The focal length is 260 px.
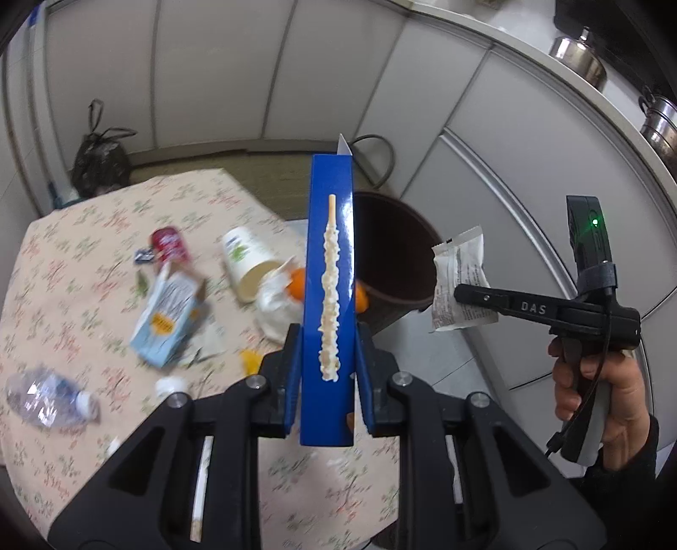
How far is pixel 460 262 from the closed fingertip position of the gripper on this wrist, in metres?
0.17

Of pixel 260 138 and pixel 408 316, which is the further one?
pixel 260 138

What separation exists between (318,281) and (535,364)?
0.70 meters

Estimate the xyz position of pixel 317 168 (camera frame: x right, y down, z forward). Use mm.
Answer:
(-6, -56, 142)

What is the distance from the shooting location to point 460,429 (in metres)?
0.06

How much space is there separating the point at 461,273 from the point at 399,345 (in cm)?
47.8

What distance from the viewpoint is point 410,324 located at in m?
0.71

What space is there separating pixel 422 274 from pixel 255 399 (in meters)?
0.51

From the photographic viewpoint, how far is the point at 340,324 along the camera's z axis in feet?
0.37

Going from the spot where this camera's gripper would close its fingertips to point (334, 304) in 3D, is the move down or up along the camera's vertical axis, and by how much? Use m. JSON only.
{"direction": "up", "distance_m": 0.018}

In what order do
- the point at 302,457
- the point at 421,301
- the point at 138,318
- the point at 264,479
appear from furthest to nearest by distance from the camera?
the point at 421,301, the point at 138,318, the point at 302,457, the point at 264,479

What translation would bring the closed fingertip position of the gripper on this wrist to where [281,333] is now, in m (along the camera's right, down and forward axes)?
(-0.054, 0.044, 0.166)

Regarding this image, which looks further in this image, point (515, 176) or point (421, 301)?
point (515, 176)

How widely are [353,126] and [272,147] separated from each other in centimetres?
35.3

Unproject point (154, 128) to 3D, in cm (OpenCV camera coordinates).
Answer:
(-57.8, -46.1, 63.4)

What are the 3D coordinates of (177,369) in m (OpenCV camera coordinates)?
(-0.178, 0.122, 0.254)

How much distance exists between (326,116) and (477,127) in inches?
22.86

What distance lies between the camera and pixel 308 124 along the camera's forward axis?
902 mm

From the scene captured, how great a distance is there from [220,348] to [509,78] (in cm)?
82.5

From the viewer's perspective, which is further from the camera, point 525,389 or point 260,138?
point 260,138

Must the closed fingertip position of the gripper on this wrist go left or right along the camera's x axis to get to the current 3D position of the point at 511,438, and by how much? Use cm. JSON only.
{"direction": "right", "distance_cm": 5.1}

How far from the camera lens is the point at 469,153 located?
0.59 m

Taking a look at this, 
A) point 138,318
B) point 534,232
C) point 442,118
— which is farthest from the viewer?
point 442,118

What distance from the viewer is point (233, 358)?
285 mm

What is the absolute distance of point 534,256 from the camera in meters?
0.48

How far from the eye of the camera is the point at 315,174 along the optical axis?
5.57 inches

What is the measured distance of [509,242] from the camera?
0.54 metres
